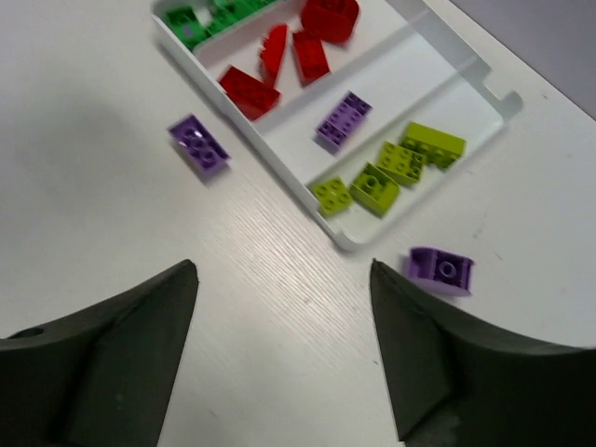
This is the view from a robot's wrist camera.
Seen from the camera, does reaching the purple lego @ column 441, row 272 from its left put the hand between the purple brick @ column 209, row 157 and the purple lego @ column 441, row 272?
Yes

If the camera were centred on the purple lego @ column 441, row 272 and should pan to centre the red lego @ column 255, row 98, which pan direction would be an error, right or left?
Right

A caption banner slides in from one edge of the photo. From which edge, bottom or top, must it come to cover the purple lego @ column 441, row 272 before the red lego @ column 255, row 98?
Bottom

